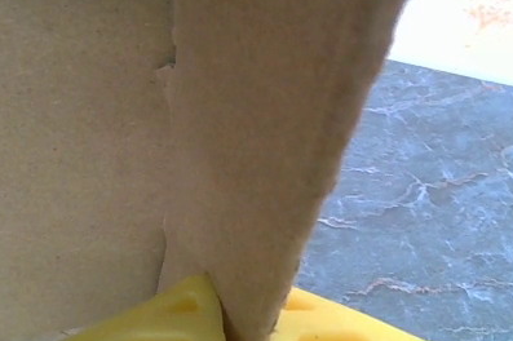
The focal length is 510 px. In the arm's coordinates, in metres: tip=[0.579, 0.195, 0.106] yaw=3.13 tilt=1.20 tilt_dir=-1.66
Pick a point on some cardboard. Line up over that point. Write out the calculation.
Cardboard: at (3, 168)
Where the gripper would land: (244, 303)
Gap right in the picture ≈ -0.050 m
Gap up in the picture ≈ 0.024 m
Picture right, in the arm's axes = (cos(yaw), sin(yaw)) = (cos(3.13), sin(3.13)) = (-1.000, 0.012)
Picture up, in the arm's axes = (-sin(yaw), cos(yaw)) = (-0.012, -1.000)
Move = gap right × picture right + gap up × picture up = -0.050 × (-1.000, 0.012) + 0.024 × (-0.012, -1.000) = (0.050, -0.025) m
Goal = tip + move = (0.579, 0.195) + (0.050, -0.025) = (0.629, 0.170) m
Length of the move = √(0.050² + (-0.025)²) = 0.056 m
Lined up before moving (within 0.02 m)? 0.056 ≥ 0.02, so no
